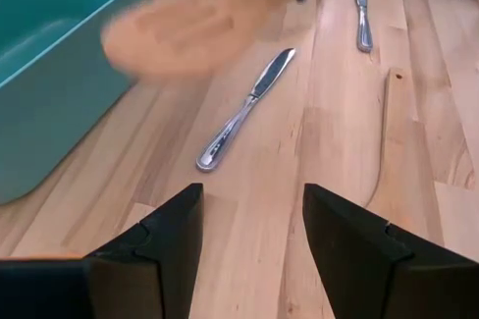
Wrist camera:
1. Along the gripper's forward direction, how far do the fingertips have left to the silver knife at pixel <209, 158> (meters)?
0.179 m.
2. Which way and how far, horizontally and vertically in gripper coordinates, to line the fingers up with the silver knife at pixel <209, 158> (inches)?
Left by 1.0 in / down by 2.3 in.
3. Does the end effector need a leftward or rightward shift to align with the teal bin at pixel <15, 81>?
Left.
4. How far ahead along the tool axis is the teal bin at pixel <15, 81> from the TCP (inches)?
3.5 in.
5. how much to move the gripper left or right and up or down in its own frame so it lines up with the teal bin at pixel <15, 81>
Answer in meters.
Left by 0.134 m / up by 0.027 m.
